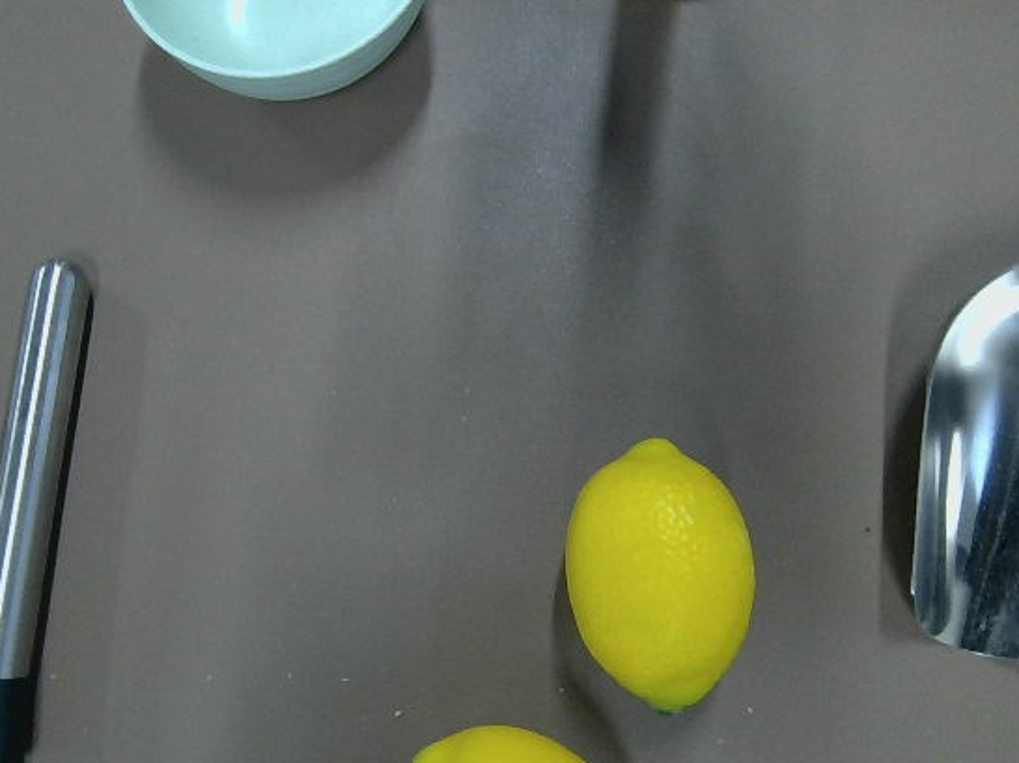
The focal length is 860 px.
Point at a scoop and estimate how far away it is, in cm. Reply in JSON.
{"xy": [969, 549], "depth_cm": 32.2}
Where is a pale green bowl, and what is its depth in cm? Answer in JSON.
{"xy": [267, 27], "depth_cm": 39.4}
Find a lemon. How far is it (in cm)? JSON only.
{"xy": [657, 553], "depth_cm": 28.2}
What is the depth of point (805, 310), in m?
0.354
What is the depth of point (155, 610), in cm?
35.5
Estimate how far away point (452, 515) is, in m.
0.352
